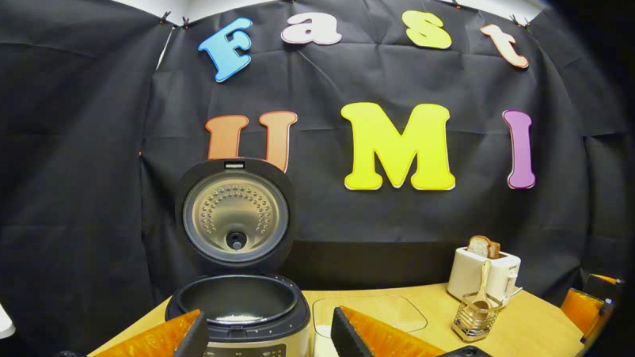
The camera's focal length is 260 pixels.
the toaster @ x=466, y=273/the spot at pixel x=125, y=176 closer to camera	the toaster @ x=466, y=273
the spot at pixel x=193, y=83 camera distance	85.2cm
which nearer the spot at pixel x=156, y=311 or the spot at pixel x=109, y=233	the spot at pixel x=156, y=311
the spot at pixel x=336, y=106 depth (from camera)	75.0cm
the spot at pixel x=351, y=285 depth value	72.4cm
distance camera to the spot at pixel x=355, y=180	72.5cm
